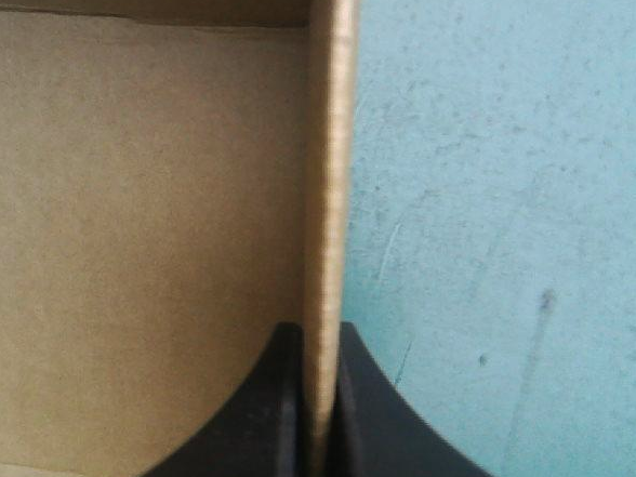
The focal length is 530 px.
Query: Which is at a greater distance from the camera, the surface at 448,474 or the surface at 450,421?
A. the surface at 450,421
B. the surface at 448,474
Result: A
Query: Where along the depth axis is the surface at 439,84, counting from the camera?
A. 23.5 cm
B. 47.4 cm
Result: A
Query: In this picture, how far from the camera is the surface at 363,114?
A. 8.1 cm
B. 13.8 cm
C. 23.3 cm
D. 4.8 cm
Result: C
Query: Say whether the surface at 601,306 is located less than 49 cm from the camera that shot this.
A. Yes
B. No
Result: A
Query: Where along the depth axis is the surface at 499,182, counting from the camera?
A. 15.2 cm
B. 23.6 cm
Result: B
Query: So how far is the surface at 363,114 from the surface at 499,182?
A. 6.6 cm
B. 3.1 cm
C. 9.7 cm
D. 4.5 cm
Result: A
